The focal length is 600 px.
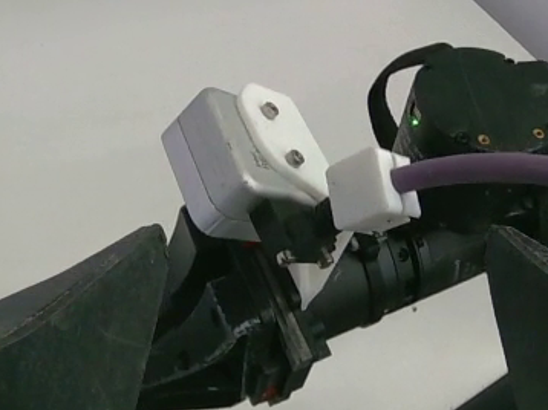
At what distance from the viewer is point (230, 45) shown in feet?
2.63

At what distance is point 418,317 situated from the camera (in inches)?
23.96

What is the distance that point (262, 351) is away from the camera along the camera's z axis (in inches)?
8.88

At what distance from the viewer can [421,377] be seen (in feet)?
1.88

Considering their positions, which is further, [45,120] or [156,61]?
[156,61]

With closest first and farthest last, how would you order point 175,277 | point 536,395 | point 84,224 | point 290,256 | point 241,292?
point 536,395 → point 290,256 → point 241,292 → point 175,277 → point 84,224

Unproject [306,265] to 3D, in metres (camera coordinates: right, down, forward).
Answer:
(0.011, 0.020, 0.201)

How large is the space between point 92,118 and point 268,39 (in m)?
0.28

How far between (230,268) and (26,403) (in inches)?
5.41

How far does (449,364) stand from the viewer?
584 millimetres

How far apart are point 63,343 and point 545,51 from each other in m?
1.06

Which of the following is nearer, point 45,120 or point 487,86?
point 487,86

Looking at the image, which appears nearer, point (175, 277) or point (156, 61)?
point (175, 277)

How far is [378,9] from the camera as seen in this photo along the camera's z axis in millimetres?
931

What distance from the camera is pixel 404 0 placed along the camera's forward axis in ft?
3.17

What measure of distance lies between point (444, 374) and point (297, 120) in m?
0.46

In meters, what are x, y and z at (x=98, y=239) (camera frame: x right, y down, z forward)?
(-0.165, 0.032, 0.590)

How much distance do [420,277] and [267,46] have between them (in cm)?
62.0

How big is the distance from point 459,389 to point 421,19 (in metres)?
0.61

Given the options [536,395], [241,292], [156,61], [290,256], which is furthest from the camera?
[156,61]

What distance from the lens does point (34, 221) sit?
58.8 centimetres

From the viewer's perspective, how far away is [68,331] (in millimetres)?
99

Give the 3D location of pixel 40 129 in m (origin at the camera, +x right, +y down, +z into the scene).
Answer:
(-0.245, -0.081, 0.654)
